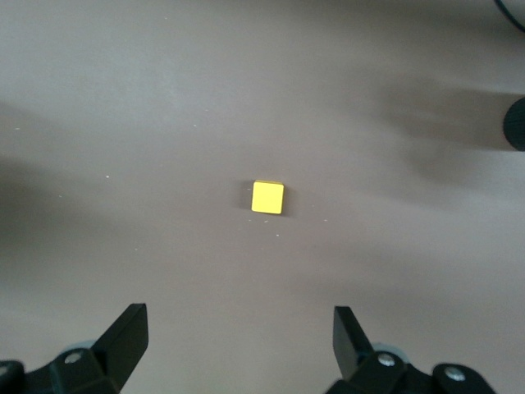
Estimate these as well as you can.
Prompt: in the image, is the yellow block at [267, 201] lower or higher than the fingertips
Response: The yellow block at [267, 201] is higher in the image.

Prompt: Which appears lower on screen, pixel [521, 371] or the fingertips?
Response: In the frame, pixel [521, 371] appears lower than the fingertips.

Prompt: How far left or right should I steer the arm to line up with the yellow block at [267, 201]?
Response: From here, 1.9 cm to the right.

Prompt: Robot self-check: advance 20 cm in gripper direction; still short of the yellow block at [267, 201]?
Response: Yes.

